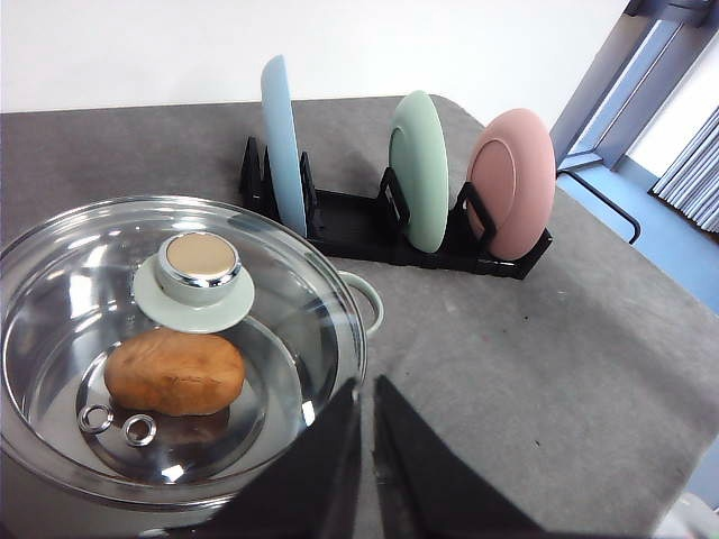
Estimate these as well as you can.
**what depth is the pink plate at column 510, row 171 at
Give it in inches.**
Around 24.9 inches

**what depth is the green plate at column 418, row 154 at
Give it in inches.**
Around 22.6 inches

